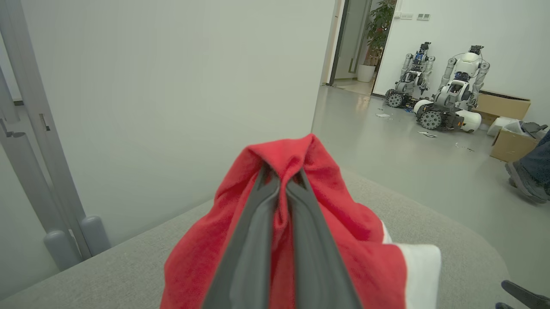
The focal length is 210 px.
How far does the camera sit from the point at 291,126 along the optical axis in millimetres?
975

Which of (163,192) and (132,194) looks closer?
(132,194)

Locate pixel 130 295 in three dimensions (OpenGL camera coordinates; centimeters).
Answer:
(-16.8, -17.4, -23.7)

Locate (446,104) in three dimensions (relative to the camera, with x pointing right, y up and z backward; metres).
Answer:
(2.017, 0.507, -2.382)

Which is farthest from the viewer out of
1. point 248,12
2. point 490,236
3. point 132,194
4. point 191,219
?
point 490,236

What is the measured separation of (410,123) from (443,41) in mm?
1516

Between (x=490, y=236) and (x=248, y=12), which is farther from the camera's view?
(x=490, y=236)

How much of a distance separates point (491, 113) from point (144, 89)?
11.843 ft

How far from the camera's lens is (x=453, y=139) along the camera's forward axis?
2.185 metres

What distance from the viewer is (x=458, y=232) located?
41.1 centimetres

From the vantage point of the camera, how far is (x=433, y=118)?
2.326 m

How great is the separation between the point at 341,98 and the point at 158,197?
10.676ft

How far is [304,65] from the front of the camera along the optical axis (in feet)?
2.904

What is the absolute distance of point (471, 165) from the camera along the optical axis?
5.441ft

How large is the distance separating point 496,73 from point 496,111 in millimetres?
505

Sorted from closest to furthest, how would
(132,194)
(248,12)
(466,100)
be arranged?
(132,194) → (248,12) → (466,100)

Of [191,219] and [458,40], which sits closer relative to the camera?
[191,219]

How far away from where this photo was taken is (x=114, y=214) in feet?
1.736

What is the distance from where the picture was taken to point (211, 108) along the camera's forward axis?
629 mm

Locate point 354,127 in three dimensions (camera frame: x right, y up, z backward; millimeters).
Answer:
(850, 221, -2196)

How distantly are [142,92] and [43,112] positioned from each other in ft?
0.582

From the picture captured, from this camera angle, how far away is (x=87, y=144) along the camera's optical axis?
1.430ft

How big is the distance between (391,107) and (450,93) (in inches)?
32.16
